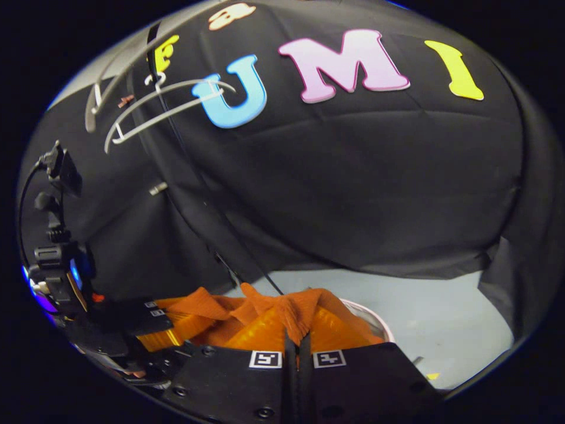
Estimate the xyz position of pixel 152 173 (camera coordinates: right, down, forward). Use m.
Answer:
(-0.700, -0.237, 0.823)

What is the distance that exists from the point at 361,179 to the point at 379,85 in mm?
367

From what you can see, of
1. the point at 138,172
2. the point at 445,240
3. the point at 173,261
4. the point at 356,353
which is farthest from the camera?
the point at 173,261

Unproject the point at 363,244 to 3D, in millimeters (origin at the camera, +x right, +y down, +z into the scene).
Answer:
(358, 164, 774)

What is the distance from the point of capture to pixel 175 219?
3.244 ft

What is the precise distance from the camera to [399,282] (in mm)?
868

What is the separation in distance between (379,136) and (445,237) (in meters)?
0.590

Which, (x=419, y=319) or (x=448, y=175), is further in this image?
(x=419, y=319)

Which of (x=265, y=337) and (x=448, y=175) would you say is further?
(x=448, y=175)

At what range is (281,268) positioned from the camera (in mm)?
1116

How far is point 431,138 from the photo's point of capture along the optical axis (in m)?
0.405

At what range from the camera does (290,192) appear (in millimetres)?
722

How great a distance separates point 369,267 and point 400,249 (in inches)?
8.75

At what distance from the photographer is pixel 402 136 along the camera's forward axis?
1.458ft

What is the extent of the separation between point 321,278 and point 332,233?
54.4cm

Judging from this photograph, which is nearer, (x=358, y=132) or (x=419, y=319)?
(x=358, y=132)

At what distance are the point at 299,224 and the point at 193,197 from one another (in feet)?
1.812

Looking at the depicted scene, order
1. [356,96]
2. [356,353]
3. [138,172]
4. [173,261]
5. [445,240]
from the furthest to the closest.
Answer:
[173,261], [138,172], [445,240], [356,96], [356,353]

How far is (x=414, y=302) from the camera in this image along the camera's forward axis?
731 millimetres

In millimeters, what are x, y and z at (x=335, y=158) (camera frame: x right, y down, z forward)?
(169, -200, 576)

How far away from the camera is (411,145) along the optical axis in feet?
1.480

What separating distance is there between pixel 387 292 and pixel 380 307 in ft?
0.337

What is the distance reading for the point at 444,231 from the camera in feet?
1.916
